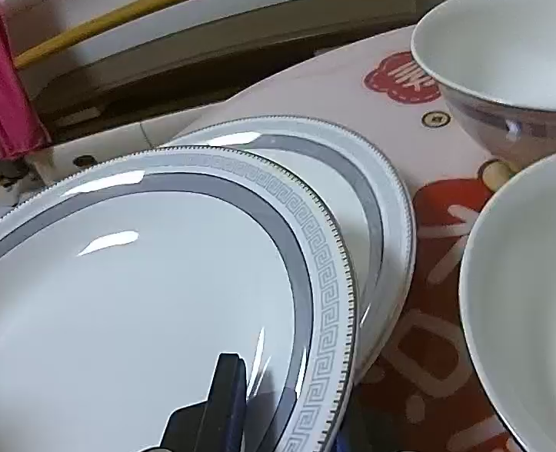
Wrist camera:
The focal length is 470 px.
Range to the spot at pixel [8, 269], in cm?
17.5 cm
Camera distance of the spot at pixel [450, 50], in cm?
20.7 cm
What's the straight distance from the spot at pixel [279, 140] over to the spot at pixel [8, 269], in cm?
13.8 cm
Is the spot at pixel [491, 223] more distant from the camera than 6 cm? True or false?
True
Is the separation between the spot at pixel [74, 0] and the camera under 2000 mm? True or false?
True
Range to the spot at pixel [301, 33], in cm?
116.0 cm
